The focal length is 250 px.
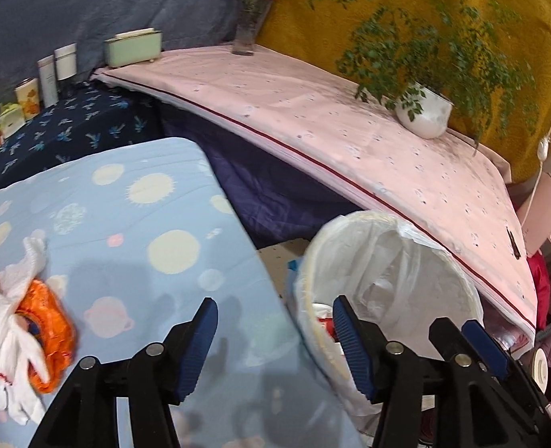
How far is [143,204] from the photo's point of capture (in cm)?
26.5

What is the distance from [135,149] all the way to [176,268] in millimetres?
240

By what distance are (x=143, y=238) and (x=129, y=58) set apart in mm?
732

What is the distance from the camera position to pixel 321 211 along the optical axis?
605mm

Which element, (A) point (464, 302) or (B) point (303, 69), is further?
(B) point (303, 69)

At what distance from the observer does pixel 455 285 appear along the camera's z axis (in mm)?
272

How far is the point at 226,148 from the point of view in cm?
64.1

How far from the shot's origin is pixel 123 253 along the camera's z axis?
0.217m

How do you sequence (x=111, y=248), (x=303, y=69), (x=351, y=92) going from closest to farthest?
(x=111, y=248)
(x=351, y=92)
(x=303, y=69)

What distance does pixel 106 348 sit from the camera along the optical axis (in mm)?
153

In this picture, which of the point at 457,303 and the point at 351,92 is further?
the point at 351,92

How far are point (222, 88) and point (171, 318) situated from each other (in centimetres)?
45.4

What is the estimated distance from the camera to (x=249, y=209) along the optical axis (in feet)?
2.386

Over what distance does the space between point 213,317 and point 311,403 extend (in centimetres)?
12.7

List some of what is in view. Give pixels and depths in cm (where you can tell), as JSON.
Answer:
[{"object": "bin", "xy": [353, 224], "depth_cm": 30.1}, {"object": "white tissue wad", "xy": [1, 328]}, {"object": "light blue spotted tabletop", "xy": [133, 224], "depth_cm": 24.3}, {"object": "crumpled orange wrapper", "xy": [48, 336]}]

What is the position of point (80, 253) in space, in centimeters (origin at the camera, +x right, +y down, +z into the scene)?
(-21.1, 2.9, 20.2)

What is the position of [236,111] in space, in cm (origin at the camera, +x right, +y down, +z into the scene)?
(-6.7, -19.5, 39.3)

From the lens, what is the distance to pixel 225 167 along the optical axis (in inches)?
27.12
